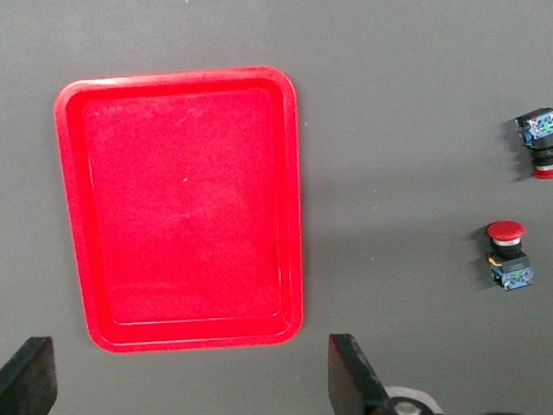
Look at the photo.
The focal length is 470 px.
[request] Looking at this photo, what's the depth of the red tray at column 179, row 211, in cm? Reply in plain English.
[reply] 57 cm from the camera.
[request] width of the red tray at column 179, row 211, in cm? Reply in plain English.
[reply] roughly 27 cm
